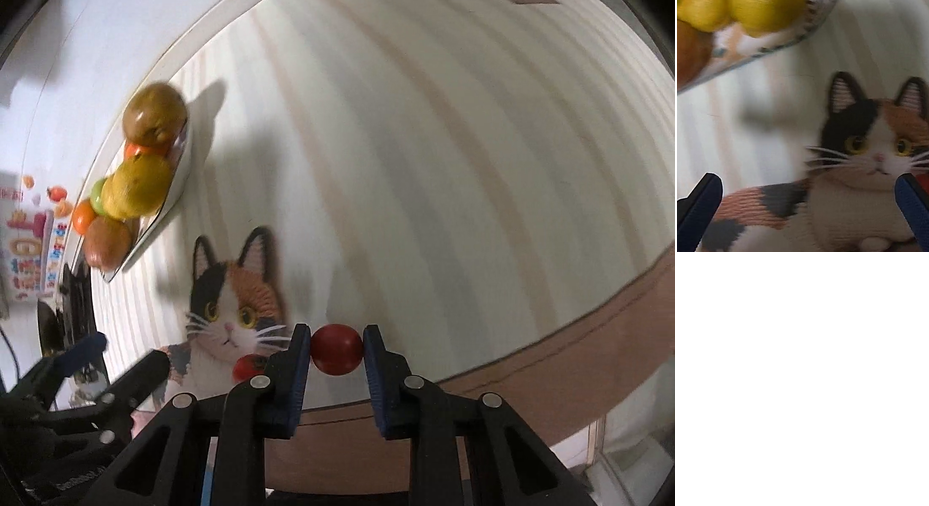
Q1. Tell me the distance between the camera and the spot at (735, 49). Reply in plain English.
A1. 0.19 meters or so.

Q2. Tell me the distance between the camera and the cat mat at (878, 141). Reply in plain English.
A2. 0.18 meters or so.

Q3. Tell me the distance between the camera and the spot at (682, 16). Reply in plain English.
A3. 0.16 meters or so.

